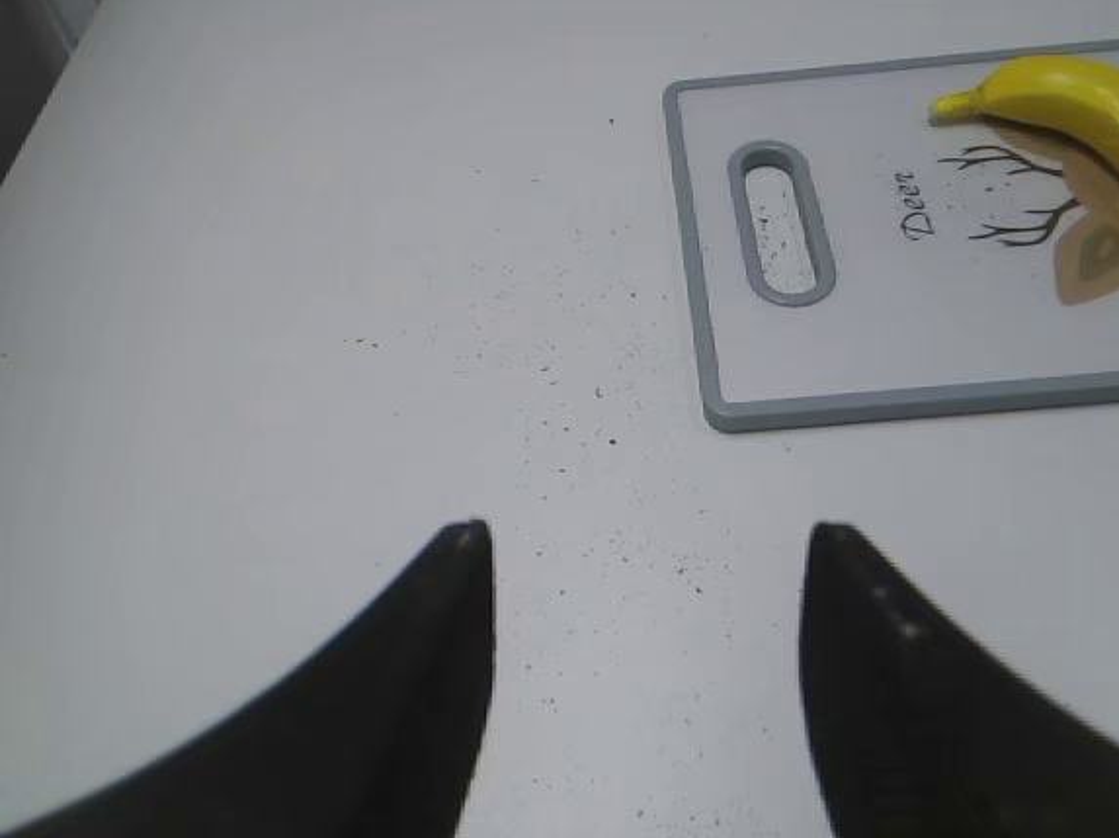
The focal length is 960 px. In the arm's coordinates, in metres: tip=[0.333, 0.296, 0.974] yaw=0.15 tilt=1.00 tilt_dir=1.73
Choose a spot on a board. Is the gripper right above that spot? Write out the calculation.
Board: pixel (879, 338)
Spot straight below the gripper: below the picture
Error right in the picture: about 0.098 m
Error up in the picture: about 0.196 m
Picture right, in the arm's axes = (cos(yaw), sin(yaw)) = (cos(0.15), sin(0.15)) = (0.989, 0.149)
Picture up, in the arm's axes = (-sin(yaw), cos(yaw)) = (-0.149, 0.989)
Move = error right * picture right + error up * picture up = 0.098 * (0.989, 0.149) + 0.196 * (-0.149, 0.989) = (0.068, 0.208) m
Target = tip + move = (0.333, 0.296) + (0.068, 0.208) = (0.401, 0.504) m
Length of the move = sqrt(0.068^2 + 0.208^2) = 0.219 m
Lined up (within 0.02 m)? 0.219 >= 0.02, so no
